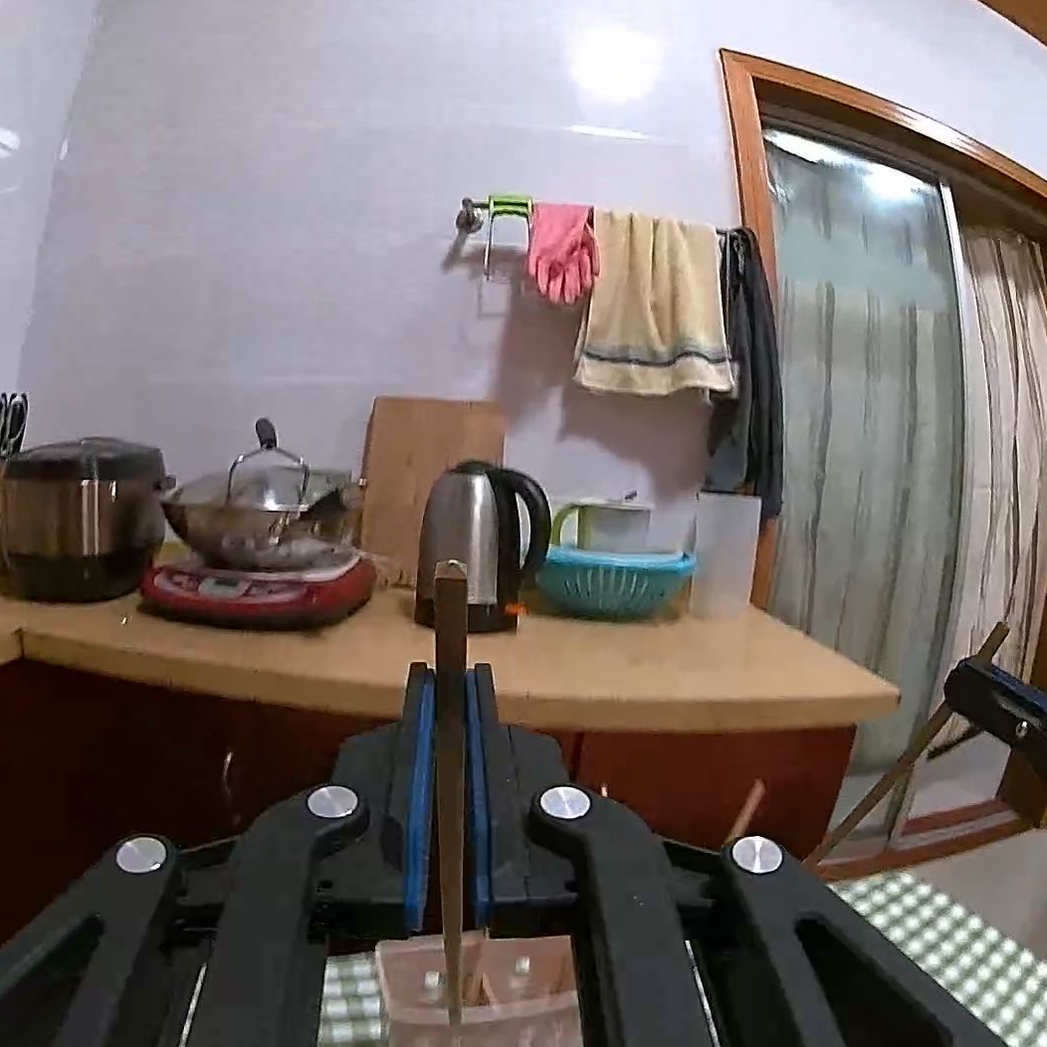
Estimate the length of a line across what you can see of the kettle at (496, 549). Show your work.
Actual span: about 17.8 cm
Edges: (420, 538), (545, 557)
Apparent span = sqrt((545 - 420)^2 + (557 - 538)^2) = 126 px
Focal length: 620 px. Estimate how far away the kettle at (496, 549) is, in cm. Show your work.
Depth = focal length * actual span / apparent span = 620 * 17.8 / 126 = 87.6 cm
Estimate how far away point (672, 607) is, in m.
1.049
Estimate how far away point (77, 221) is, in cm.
118.9
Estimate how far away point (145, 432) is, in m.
1.216
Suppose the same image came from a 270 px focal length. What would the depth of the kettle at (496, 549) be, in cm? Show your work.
Depth = focal length * actual span / apparent span = 270 * 17.8 / 126 = 38.1 cm
